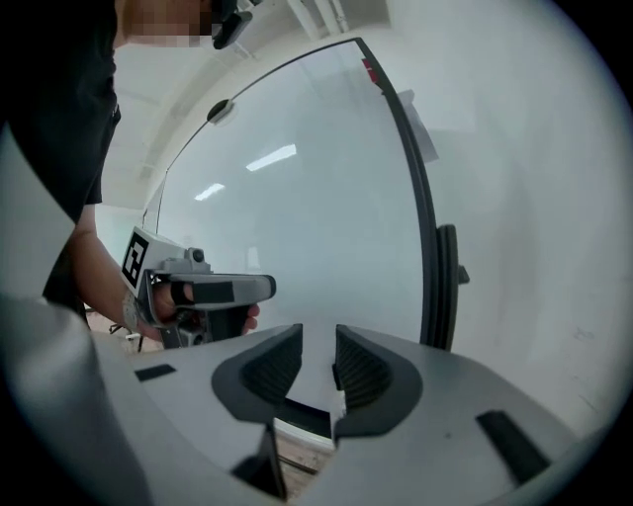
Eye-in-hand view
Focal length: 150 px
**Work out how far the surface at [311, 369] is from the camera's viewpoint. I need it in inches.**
About 8.8 inches.

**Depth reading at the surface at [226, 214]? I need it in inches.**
About 12.7 inches.

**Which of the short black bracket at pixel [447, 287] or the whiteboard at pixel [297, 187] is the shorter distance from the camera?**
The short black bracket.

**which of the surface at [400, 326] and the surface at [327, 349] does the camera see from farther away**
The surface at [327, 349].

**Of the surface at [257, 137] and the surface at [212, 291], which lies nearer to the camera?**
The surface at [212, 291].

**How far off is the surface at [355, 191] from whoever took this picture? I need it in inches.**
About 7.9 inches.

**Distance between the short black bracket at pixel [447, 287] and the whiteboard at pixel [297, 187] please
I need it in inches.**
About 10.2 inches.

